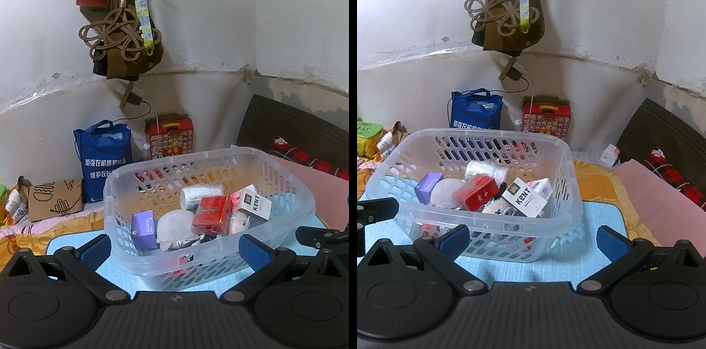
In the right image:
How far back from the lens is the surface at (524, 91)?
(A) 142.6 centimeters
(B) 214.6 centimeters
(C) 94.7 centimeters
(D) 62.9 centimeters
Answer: C
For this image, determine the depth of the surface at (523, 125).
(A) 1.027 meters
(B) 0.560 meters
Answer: A
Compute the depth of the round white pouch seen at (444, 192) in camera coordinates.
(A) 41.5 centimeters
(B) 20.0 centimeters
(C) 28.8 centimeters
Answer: C
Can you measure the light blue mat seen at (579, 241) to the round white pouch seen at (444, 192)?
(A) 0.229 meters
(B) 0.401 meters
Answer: A
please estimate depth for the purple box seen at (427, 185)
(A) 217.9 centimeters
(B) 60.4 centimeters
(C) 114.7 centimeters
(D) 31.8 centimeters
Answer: D
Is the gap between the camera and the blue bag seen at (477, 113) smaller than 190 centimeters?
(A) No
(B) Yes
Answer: B
